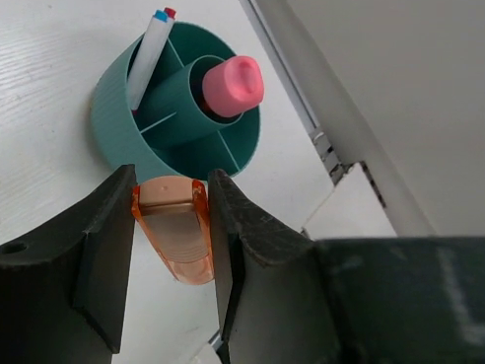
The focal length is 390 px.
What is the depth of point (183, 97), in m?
0.310
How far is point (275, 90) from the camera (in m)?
0.563
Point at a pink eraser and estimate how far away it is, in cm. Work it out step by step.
Position in the image: (234, 83)
Edges: (205, 99), (260, 74)
Apparent span = sqrt((260 - 205)**2 + (99 - 74)**2) = 60 px
True span ~ 4.6 cm
Distance = focal length * true span / apparent span = 390 * 4.6 / 60 = 29.9 cm
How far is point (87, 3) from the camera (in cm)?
41.1
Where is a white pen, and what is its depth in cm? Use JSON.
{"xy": [155, 38], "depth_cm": 31.7}
